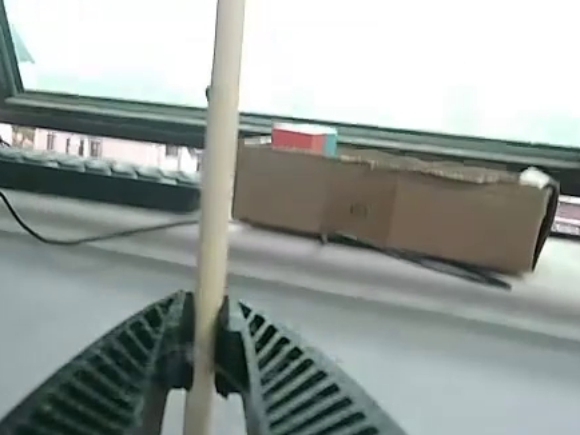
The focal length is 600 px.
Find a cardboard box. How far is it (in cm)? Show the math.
Position in the image: (449, 211)
Endpoints: (389, 246), (399, 158)
Apparent size = sqrt((399 - 389)^2 + (246 - 158)^2) = 89 px
True size ≈ 5.4 cm
Distance from the camera = focal length * true size / apparent size = 600 * 5.4 / 89 = 36.4 cm
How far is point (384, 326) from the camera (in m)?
0.397
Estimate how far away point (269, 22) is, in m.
0.774
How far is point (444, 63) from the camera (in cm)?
73.0
